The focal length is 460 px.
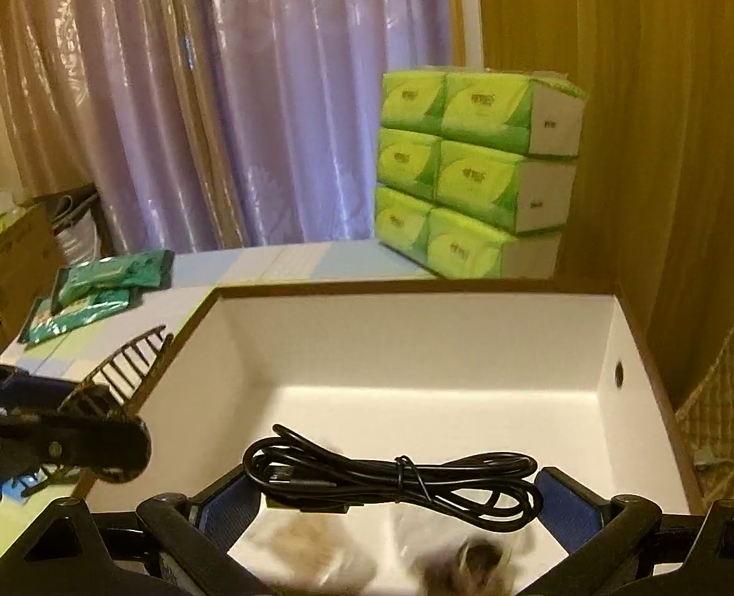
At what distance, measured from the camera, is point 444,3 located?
119.0cm

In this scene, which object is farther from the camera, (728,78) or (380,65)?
(380,65)

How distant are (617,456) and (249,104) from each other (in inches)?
57.86

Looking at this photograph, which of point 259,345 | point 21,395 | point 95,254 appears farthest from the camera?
point 95,254

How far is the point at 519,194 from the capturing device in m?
0.44

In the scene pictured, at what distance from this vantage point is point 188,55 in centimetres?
131.4

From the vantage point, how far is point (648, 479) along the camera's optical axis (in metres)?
0.23

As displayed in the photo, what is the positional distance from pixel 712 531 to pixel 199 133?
165.3 centimetres

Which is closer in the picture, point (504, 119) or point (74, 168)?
point (504, 119)

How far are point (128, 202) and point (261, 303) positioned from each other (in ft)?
5.03

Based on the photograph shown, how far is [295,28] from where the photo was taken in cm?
128.6

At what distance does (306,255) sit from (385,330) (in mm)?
344

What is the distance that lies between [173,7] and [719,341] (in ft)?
5.70

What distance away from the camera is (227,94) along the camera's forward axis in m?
1.38

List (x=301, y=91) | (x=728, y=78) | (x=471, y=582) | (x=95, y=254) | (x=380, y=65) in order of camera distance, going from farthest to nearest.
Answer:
(x=95, y=254) → (x=301, y=91) → (x=380, y=65) → (x=728, y=78) → (x=471, y=582)

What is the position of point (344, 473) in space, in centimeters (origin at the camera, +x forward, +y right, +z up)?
(12.7, -0.7, -5.0)

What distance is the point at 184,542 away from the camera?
6.7 centimetres

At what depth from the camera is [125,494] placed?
10.26 inches

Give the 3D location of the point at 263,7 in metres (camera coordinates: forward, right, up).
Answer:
(1.277, -0.343, 0.949)

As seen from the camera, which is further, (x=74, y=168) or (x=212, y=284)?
(x=74, y=168)

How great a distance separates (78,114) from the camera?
4.779ft

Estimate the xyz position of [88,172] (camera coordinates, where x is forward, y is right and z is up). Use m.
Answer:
(1.608, -1.121, 0.542)

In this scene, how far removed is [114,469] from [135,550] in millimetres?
88
